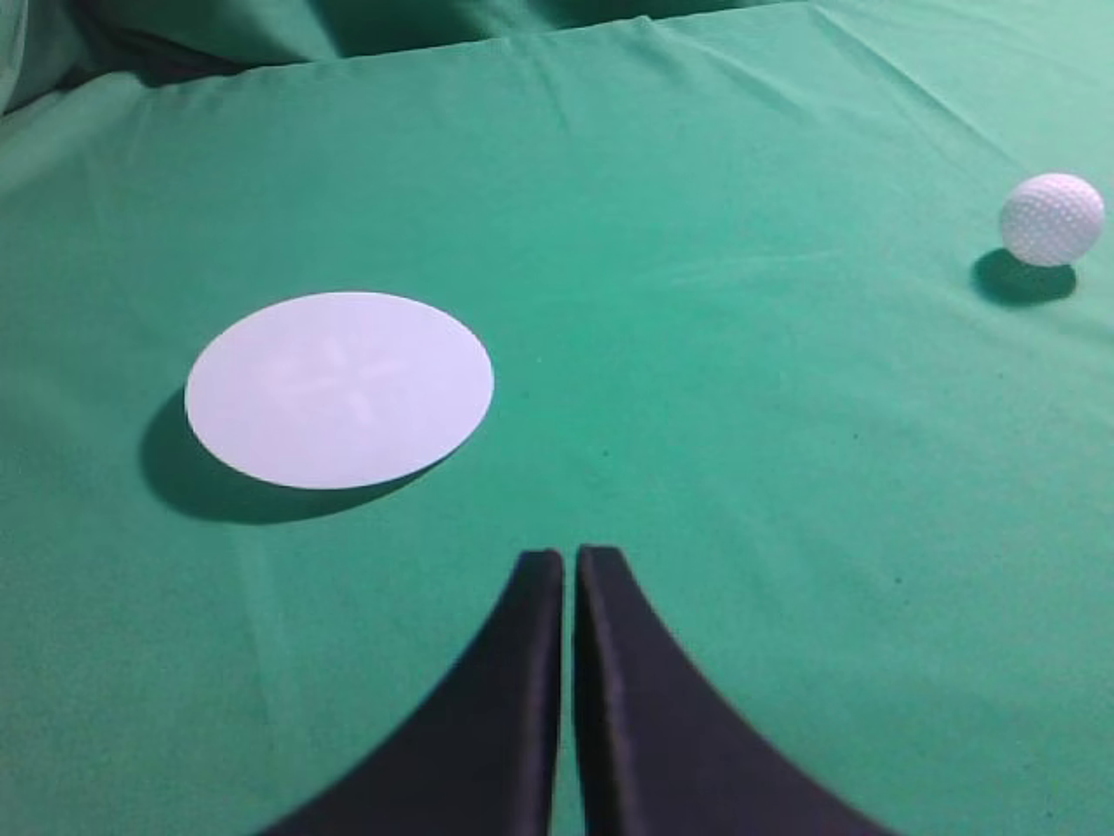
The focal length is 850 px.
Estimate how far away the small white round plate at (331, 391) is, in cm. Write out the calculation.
True span ≈ 11.7 cm
Opposite edges: (185, 391), (491, 391)
Span in pixels = 491 − 185 = 306 px
Distance = focal length × true span / span in pixels = 850 × 11.7 / 306 = 32.5 cm
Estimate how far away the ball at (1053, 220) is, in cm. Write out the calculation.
True span ≈ 3.9 cm
Opposite edges: (1053, 173), (1053, 265)
Span in pixels = 265 − 173 = 92 px
Distance = focal length × true span / span in pixels = 850 × 3.9 / 92 = 36.0 cm
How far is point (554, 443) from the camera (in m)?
0.319
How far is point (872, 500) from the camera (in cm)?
28.9
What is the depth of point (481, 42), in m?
0.661
